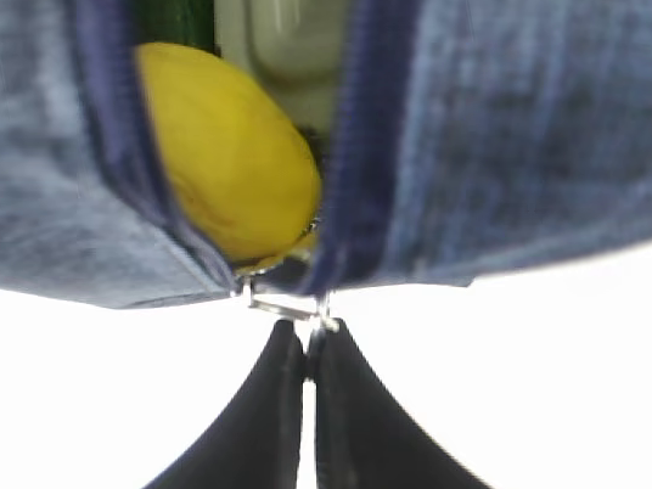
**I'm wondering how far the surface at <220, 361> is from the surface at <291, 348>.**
Roughly 4.8 in in a straight line.

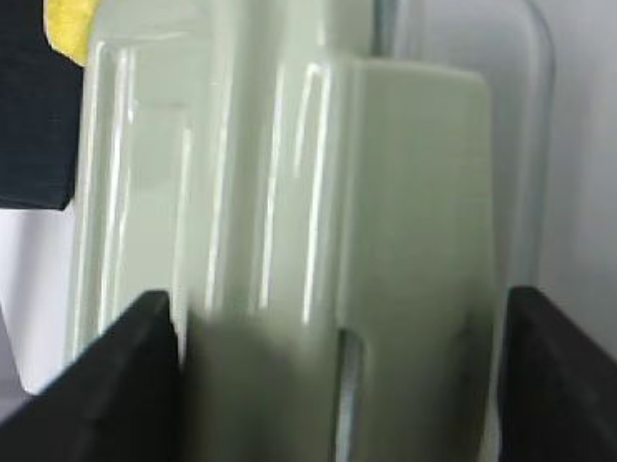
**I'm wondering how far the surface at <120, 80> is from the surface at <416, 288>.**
Roughly 3.0 in in a straight line.

